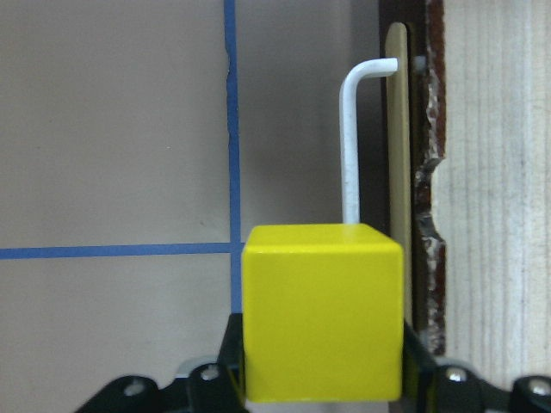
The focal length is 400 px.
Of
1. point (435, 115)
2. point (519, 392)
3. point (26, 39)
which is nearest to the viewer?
point (519, 392)

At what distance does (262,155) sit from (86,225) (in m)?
0.17

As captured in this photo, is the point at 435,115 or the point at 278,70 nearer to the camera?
the point at 435,115

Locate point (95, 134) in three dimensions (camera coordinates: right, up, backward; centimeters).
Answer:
(-16.5, 6.6, -36.0)

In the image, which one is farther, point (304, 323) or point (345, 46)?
point (345, 46)

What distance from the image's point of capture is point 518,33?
0.26 metres

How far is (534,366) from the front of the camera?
27.6 centimetres

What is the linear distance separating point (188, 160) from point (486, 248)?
0.833ft

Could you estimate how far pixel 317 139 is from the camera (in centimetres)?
37.6

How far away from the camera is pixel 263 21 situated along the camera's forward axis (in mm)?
363

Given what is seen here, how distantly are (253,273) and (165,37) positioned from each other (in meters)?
0.31

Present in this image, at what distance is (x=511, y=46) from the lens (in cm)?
25.7

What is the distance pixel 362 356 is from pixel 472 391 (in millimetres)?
32

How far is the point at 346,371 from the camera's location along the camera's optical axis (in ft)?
0.41

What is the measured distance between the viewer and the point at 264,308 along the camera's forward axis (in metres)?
0.12

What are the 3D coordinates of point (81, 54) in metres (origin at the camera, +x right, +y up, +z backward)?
(-0.174, 0.136, -0.353)

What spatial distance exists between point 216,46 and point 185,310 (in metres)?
0.25

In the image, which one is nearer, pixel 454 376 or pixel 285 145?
pixel 454 376

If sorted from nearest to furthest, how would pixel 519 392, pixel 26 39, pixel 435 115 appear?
pixel 519 392
pixel 435 115
pixel 26 39

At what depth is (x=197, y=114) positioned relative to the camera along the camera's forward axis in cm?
36.6

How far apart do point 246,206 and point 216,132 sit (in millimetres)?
73

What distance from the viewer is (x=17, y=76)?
0.35m

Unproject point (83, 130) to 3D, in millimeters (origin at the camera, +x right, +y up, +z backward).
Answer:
(-175, 70, -358)
